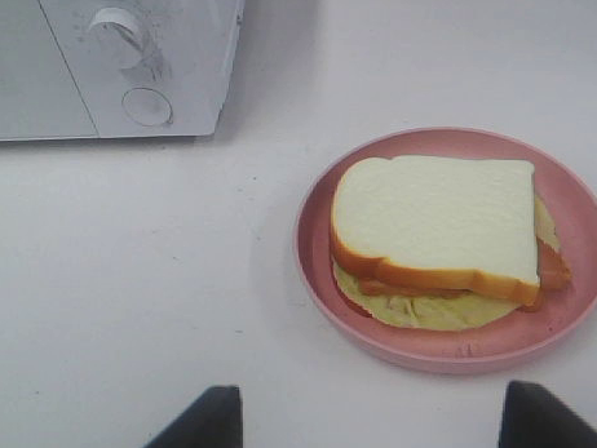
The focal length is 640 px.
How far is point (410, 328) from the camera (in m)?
0.409
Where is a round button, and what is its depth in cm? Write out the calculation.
Pixel: (146, 106)
Endpoints: (123, 107), (171, 107)
Span in the image = 171 − 123 = 48 px
Real span ≈ 3.6 cm
Distance from the camera = focal length × real span / span in the image = 640 × 3.6 / 48 = 48.0 cm
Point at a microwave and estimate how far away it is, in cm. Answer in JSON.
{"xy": [63, 56], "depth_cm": 46.1}
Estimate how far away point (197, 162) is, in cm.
53.0
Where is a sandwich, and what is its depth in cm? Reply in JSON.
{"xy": [445, 243], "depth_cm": 39.6}
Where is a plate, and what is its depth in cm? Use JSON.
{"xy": [520, 336], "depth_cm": 40.7}
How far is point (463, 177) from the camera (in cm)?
43.1
